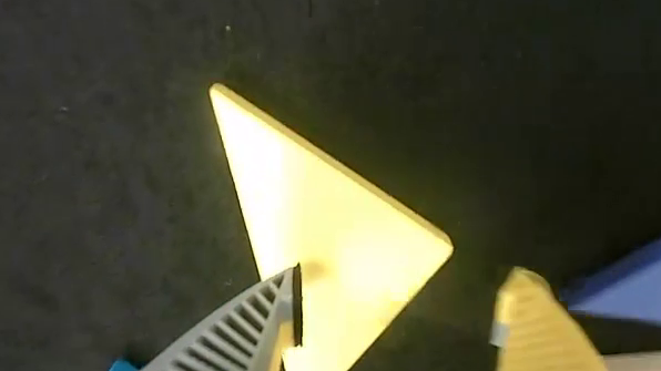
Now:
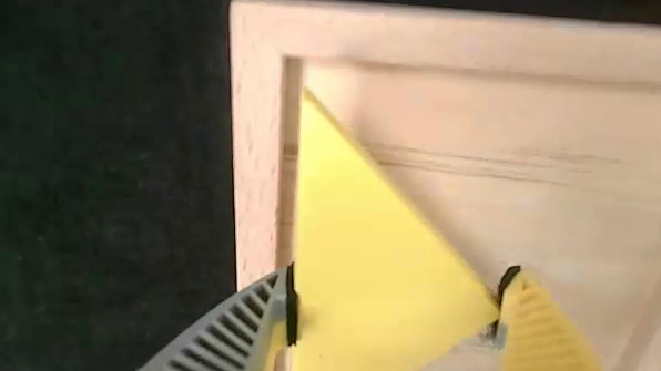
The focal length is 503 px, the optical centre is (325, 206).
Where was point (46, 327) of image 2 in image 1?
out of view
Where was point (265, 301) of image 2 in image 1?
on the gripper
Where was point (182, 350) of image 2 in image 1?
on the gripper
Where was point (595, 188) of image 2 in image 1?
out of view
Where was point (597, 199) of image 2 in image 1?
out of view
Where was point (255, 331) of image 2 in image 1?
on the gripper
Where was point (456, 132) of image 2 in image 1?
out of view
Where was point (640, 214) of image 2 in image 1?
out of view
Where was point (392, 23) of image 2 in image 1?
out of view
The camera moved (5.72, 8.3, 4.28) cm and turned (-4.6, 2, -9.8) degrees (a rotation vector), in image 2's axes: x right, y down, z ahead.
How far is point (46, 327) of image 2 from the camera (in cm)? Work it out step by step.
In image 1: out of view, so can't triangulate
Depth by eye ≈ 15.0 cm
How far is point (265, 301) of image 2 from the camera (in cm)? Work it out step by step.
In image 1: it moves with the camera, so can't triangulate
Depth by eye ≈ 11.7 cm
